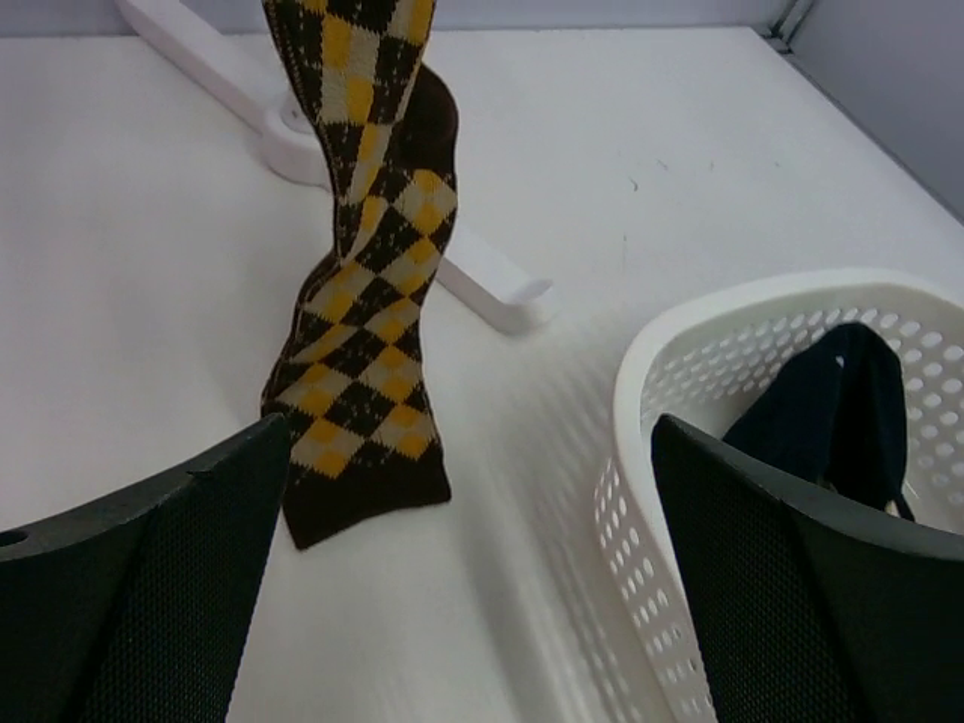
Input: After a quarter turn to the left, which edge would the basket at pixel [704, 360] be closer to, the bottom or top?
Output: top
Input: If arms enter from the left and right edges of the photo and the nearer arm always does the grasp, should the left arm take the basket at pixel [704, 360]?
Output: no
